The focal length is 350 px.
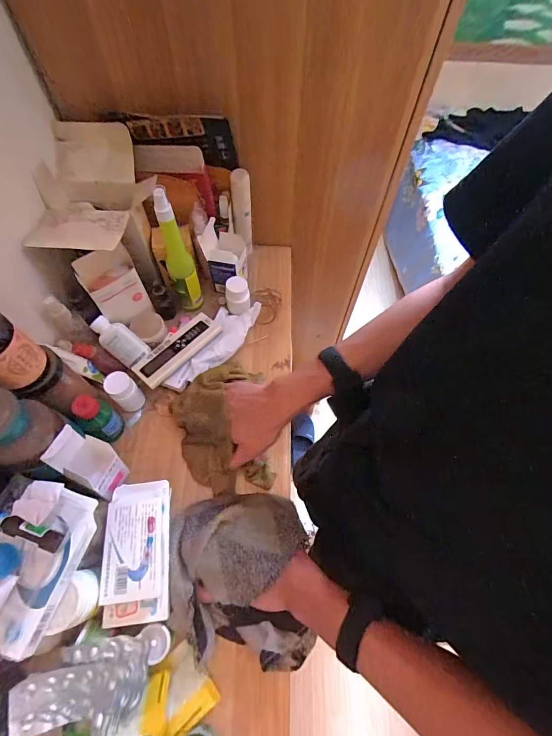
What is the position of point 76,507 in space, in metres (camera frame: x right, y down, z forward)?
(-0.211, 0.147, 0.372)

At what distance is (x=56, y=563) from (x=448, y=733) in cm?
37.1

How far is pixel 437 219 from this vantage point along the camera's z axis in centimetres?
151.4

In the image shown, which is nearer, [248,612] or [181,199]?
[248,612]

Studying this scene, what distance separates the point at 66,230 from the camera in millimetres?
472

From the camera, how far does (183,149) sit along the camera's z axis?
0.528 metres

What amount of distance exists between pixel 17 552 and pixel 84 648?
131mm

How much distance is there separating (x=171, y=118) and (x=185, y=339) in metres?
0.308

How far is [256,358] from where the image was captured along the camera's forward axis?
1.984ft

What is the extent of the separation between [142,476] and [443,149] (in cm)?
193.8

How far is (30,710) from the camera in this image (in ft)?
1.174

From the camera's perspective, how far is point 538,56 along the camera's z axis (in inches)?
63.32

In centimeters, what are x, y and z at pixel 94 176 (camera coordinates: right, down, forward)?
(-27.2, -28.6, 52.7)

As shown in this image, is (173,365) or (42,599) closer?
(42,599)

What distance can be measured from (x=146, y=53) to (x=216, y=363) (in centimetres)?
39.0

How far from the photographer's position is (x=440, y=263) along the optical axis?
1.463 meters

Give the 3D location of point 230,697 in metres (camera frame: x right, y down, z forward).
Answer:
(-0.053, 0.378, 0.404)

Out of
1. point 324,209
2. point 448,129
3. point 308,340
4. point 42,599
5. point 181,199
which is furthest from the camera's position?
point 448,129

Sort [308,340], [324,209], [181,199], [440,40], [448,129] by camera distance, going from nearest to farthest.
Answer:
1. [440,40]
2. [181,199]
3. [324,209]
4. [308,340]
5. [448,129]

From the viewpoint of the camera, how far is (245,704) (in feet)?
1.319

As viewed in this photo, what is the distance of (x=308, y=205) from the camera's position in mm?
630

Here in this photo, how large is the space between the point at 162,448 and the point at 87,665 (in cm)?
25.5
